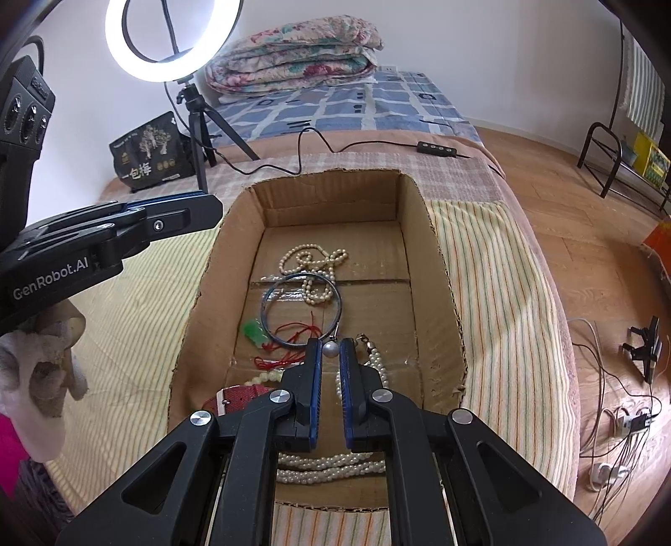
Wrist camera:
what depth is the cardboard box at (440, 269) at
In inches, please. Roughly 6.3 inches
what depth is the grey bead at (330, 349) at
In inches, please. Roughly 5.1 inches
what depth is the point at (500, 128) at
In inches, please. Roughly 45.1 inches
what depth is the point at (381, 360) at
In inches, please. Roughly 7.2 inches
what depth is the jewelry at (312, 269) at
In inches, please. Roughly 9.4 inches
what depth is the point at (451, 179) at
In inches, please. Roughly 12.6 inches
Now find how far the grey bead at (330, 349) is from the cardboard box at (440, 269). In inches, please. Roughly 3.6 inches
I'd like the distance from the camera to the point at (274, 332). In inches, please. Roughly 8.4 inches
